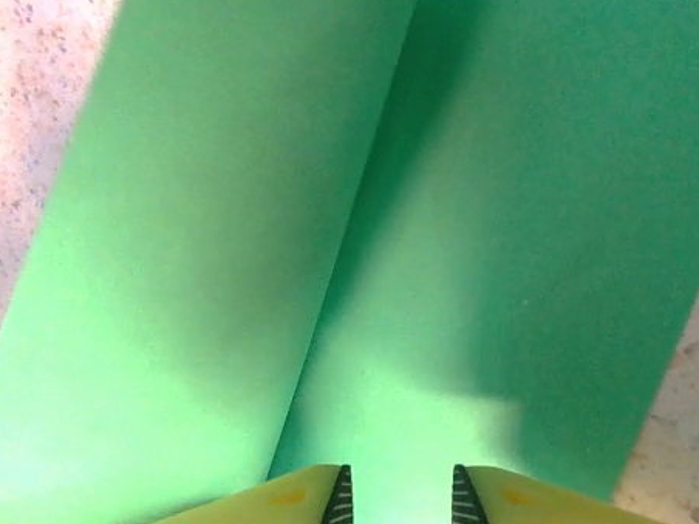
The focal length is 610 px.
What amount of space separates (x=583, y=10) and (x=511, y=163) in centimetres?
2.0

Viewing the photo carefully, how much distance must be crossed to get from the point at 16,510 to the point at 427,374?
0.064 m

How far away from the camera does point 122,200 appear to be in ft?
0.254

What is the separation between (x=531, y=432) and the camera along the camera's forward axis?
0.090 m

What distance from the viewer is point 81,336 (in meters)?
0.083

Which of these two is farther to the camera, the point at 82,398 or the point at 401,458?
the point at 401,458

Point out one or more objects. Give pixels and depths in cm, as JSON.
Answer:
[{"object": "sheet", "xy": [562, 201], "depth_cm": 7.5}]

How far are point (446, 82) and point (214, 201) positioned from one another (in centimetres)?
3.5

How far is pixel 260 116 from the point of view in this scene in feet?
0.248

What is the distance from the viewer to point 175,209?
7.7 centimetres

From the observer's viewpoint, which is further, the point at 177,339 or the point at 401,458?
the point at 401,458

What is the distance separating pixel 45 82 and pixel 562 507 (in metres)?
0.180

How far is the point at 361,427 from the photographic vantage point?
11.4 centimetres

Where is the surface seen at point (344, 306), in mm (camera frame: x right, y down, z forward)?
(-1, 8, 109)

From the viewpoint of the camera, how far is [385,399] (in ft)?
0.354

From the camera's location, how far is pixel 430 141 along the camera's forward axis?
8.6 cm

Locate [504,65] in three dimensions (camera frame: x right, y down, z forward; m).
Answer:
(0.020, -0.025, 0.075)
